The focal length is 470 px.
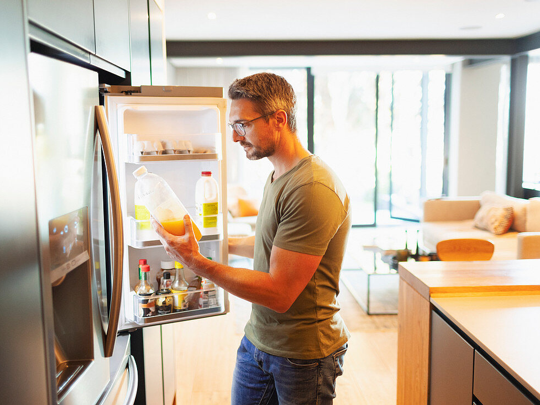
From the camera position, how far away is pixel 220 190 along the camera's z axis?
1.77m

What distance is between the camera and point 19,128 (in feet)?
2.61

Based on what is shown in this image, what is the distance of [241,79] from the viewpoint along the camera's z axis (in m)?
1.45

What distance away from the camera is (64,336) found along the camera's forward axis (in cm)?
106

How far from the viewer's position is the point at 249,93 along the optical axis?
1.41 meters

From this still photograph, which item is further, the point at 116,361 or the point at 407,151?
the point at 407,151

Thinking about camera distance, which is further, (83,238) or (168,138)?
(168,138)

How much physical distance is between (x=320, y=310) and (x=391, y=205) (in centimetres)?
674

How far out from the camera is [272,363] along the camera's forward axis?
1444 millimetres

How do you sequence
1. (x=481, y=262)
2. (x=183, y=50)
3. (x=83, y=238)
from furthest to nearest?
(x=183, y=50)
(x=481, y=262)
(x=83, y=238)

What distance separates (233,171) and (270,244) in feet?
19.0

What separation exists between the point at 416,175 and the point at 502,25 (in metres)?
3.02

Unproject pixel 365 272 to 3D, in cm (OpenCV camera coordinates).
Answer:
(82, 60, 405)

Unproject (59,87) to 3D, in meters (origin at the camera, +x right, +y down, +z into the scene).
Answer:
(-0.44, -0.24, 0.97)

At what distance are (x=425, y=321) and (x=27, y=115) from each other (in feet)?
5.17

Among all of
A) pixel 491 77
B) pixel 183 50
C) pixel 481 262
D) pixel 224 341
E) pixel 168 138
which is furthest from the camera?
pixel 491 77

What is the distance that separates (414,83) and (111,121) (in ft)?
22.7

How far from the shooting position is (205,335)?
353 centimetres

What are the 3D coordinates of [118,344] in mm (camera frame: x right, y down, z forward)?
(-519, 485, 1583)

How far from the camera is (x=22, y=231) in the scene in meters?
0.81

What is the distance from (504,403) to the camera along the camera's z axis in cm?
126

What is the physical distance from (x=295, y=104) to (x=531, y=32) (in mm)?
5371

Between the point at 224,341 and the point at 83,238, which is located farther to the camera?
the point at 224,341
